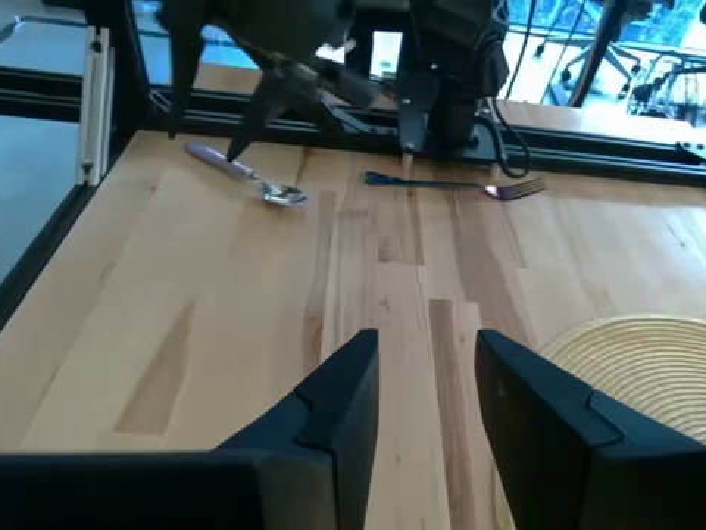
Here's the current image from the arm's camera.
(1) What's the distance to the spoon @ (255, 175) from the camera position, in cm?
Solution: Approximately 52 cm.
(2) Of the two, the fork @ (461, 183) and the mat @ (667, 361), which is closest to the camera?
Solution: I'd say the mat.
(3) If I'm looking through this camera, how far away is point (47, 293), in cm?
Solution: Estimated at 39 cm.
(4) At what distance from the camera does point (550, 171) appear, in cm?
Solution: That's 58 cm.
